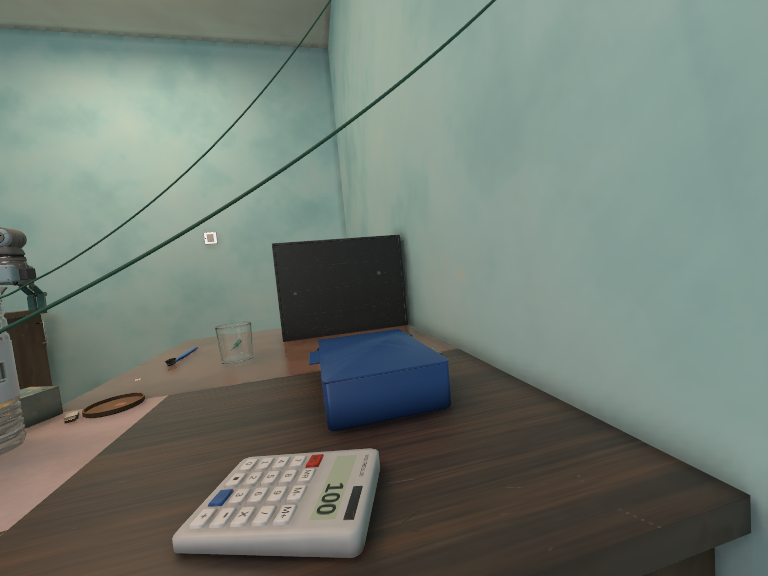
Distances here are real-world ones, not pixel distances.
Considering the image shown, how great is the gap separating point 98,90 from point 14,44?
1.652ft

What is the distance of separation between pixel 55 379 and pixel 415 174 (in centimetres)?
280.2

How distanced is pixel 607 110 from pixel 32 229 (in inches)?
121.59

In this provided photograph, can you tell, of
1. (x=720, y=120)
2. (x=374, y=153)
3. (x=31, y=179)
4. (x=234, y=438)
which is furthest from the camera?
(x=31, y=179)

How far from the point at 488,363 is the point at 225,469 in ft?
1.457

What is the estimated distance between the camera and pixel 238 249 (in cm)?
233.6

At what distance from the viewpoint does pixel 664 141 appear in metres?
0.263

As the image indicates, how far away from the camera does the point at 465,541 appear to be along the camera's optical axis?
8.53 inches

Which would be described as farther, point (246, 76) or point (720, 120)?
point (246, 76)

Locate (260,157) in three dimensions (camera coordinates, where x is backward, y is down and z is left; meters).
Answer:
(-2.344, -0.985, 0.932)

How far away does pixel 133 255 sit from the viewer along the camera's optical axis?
2184 mm

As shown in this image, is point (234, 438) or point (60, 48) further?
point (60, 48)

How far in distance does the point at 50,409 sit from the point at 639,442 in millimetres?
829

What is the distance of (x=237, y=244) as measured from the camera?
91.84 inches

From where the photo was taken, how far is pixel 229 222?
2.314m

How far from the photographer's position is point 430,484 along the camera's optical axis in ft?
0.905

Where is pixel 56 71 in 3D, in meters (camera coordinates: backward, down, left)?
(-2.044, -1.425, 2.156)

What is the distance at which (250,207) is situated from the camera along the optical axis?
2.342 m

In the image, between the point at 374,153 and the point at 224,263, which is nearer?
the point at 374,153

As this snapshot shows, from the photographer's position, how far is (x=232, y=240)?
232.4 cm

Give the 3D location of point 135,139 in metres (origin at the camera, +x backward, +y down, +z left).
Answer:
(-2.159, -1.033, 1.728)

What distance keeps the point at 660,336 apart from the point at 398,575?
292mm

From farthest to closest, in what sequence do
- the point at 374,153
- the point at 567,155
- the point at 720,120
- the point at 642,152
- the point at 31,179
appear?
the point at 31,179 → the point at 374,153 → the point at 567,155 → the point at 642,152 → the point at 720,120
